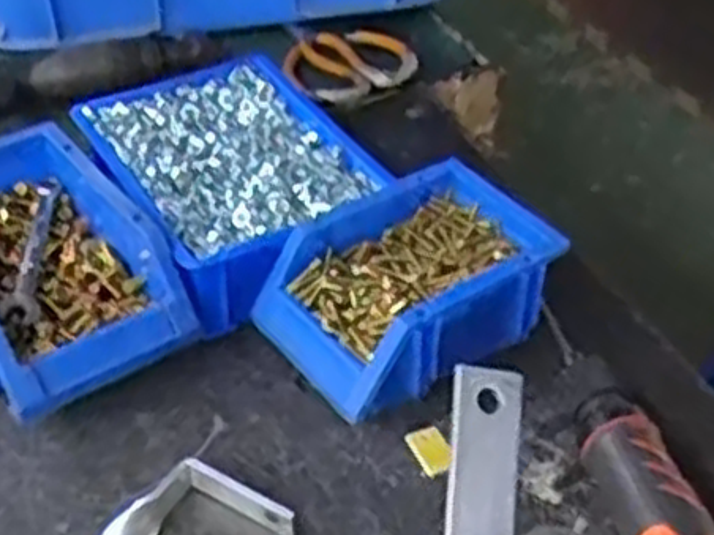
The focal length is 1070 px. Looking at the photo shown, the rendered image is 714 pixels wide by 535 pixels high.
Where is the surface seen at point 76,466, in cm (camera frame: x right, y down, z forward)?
(-15.1, 10.7, 57.0)

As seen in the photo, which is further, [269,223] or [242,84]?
[242,84]

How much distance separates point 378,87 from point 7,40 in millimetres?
314

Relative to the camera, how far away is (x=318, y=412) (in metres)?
0.593

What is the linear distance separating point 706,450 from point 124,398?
1.059 feet

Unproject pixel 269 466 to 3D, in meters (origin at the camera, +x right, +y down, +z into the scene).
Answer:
(-0.047, 0.107, 0.568)

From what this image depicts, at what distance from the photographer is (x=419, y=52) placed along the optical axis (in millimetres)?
901

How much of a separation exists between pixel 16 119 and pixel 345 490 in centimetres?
42.5

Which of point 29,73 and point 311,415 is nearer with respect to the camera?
point 311,415

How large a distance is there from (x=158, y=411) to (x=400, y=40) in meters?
0.410

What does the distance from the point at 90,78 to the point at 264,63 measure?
0.481ft

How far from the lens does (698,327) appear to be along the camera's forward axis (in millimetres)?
1990

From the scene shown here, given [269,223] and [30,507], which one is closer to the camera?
[30,507]

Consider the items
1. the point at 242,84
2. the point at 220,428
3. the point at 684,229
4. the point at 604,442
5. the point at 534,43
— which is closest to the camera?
the point at 604,442

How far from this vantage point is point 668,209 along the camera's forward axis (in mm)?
2108

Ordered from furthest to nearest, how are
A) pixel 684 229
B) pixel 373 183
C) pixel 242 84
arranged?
pixel 684 229
pixel 242 84
pixel 373 183

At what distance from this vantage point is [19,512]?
0.547 metres

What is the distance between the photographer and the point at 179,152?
69.3cm

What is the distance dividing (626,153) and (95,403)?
1820 millimetres

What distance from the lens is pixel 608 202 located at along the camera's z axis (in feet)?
6.917

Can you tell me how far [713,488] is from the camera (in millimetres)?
555

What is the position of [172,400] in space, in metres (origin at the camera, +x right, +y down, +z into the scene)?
(-0.105, 0.076, 0.606)

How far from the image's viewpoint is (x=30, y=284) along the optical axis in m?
0.613
